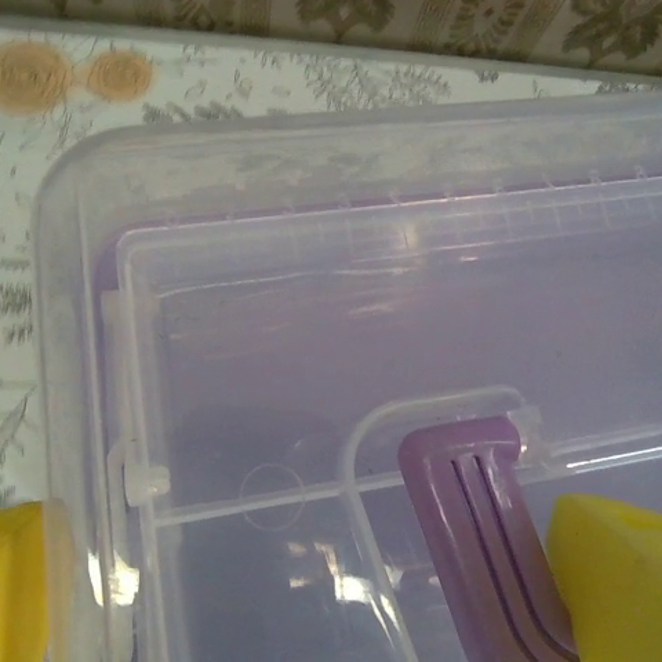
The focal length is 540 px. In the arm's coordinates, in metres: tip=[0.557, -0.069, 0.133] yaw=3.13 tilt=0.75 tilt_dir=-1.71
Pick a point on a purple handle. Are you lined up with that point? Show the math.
Purple handle: at (487, 552)
Going straight down, the gripper lands at: (270, 509)
Gap right in the picture ~ 0.032 m
Gap up in the picture ~ -0.005 m
Picture right, in the arm's axes = (cos(yaw), sin(yaw)) = (cos(3.13), sin(3.13)) = (-1.000, 0.012)
Picture up, in the arm's axes = (-sin(yaw), cos(yaw)) = (-0.012, -1.000)
Move = gap right * picture right + gap up * picture up = 0.032 * (-1.000, 0.012) + (-0.005) * (-0.012, -1.000) = (-0.032, 0.005) m
New position = tip + move = (0.557, -0.069) + (-0.032, 0.005) = (0.525, -0.064) m
Length of the move = sqrt((-0.032)**2 + 0.005**2) = 0.032 m
Lined up (within 0.02 m)? 0.032 >= 0.02, so no
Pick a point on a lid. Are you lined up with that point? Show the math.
Lid: at (279, 295)
Going straight down, the gripper lands at: (270, 509)
Gap right in the picture ~ 0.003 m
Gap up in the picture ~ 0.082 m
Picture right, in the arm's axes = (cos(yaw), sin(yaw)) = (cos(3.13), sin(3.13)) = (-1.000, 0.012)
Picture up, in the arm's axes = (-sin(yaw), cos(yaw)) = (-0.012, -1.000)
Move = gap right * picture right + gap up * picture up = 0.003 * (-1.000, 0.012) + 0.082 * (-0.012, -1.000) = (-0.004, -0.082) m
New position = tip + move = (0.557, -0.069) + (-0.004, -0.082) = (0.553, -0.151) m
Length of the move = sqrt((-0.004)**2 + (-0.082)**2) = 0.082 m
Lined up (within 0.02 m)? 0.082 >= 0.02, so no
